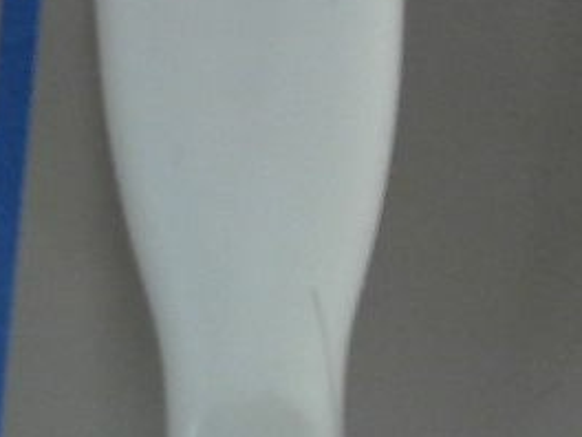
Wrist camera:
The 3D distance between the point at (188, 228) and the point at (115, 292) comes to 10cm.
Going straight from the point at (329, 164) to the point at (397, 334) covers 10cm.
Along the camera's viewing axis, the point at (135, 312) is 25cm out.
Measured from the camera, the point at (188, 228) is 15cm away.
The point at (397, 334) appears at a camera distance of 25cm.
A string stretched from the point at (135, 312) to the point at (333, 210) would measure 11cm.
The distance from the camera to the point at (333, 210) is 15cm.
